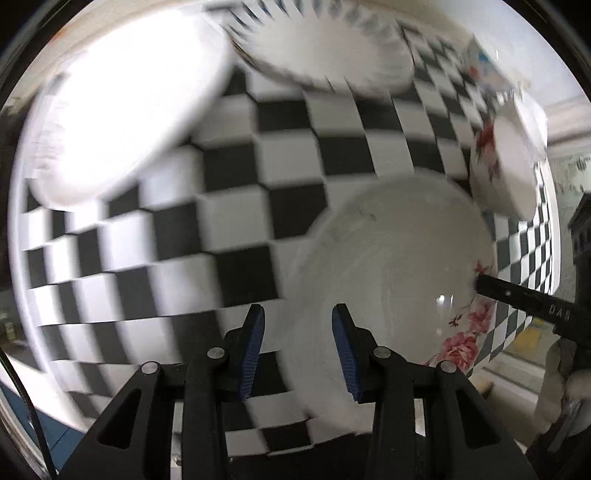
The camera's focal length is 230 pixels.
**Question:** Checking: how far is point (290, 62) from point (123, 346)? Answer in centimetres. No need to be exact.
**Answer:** 32cm

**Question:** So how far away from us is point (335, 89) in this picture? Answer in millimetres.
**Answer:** 178mm

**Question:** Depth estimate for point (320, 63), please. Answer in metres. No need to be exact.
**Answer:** 0.18m

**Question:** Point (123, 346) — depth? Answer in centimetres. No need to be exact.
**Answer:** 15cm

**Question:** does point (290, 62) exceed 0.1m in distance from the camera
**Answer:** Yes

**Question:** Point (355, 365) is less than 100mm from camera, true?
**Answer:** Yes

